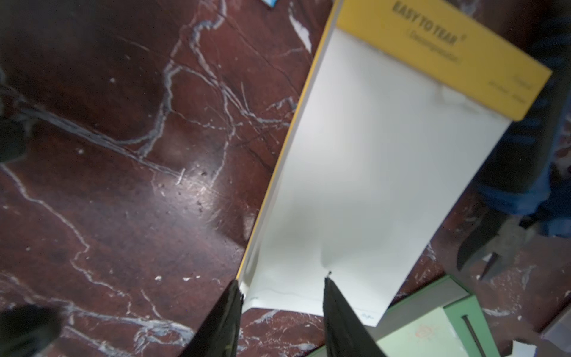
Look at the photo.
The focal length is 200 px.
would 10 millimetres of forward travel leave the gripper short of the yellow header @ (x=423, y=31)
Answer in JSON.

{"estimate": true}

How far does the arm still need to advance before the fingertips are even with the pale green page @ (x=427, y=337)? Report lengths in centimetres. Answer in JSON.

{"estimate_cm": 1.4}

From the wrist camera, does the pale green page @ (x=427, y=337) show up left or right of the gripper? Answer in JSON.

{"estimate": "right"}

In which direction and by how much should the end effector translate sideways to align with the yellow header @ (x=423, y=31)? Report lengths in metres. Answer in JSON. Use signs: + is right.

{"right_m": 0.050}

